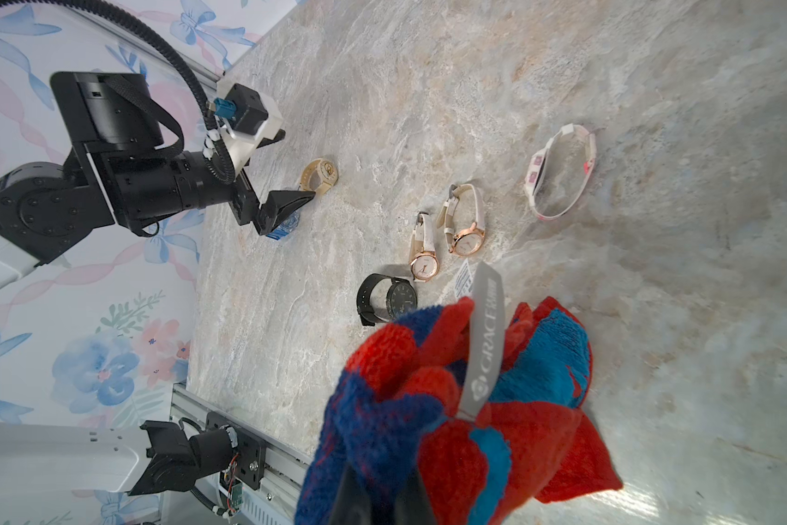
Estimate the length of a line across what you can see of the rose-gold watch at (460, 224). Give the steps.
Actual span ≈ 7.0 cm
Endpoints: (458, 186), (462, 256)
Span in the image = √((462 − 458)² + (256 − 186)²) = 70 px
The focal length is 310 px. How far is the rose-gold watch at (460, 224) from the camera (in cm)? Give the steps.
Distance from the camera = focal length × actual span / span in the image = 310 × 7.0 / 70 = 31.0 cm
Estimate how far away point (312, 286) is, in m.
0.47
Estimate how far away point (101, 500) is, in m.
0.64
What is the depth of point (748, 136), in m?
0.20
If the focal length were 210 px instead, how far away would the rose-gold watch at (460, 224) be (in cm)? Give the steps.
Distance from the camera = focal length × actual span / span in the image = 210 × 7.0 / 70 = 21.0 cm
